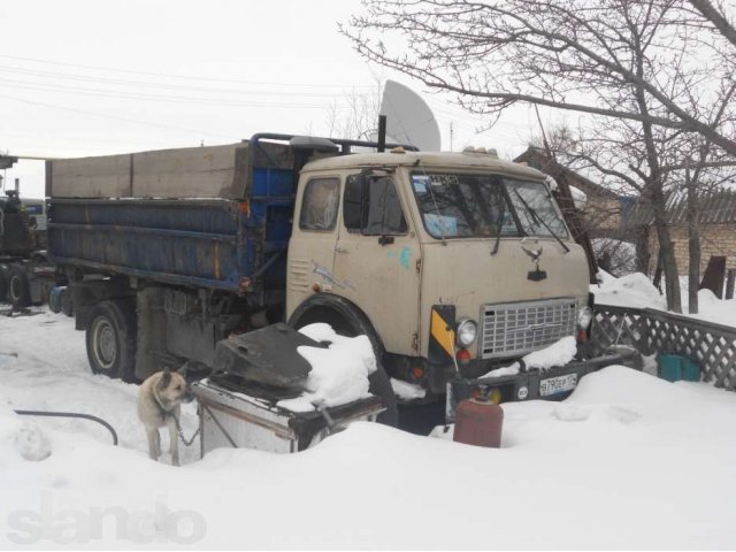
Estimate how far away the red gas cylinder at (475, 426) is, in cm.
380.9
